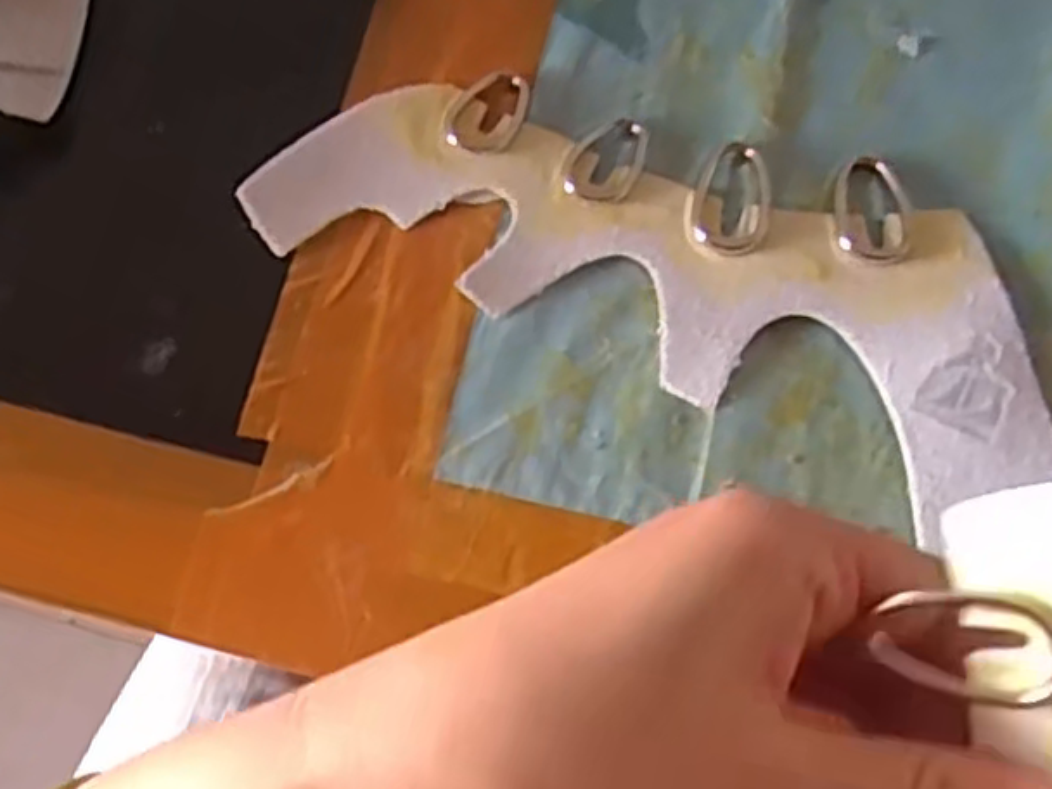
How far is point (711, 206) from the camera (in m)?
0.284
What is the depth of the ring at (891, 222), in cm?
28.6
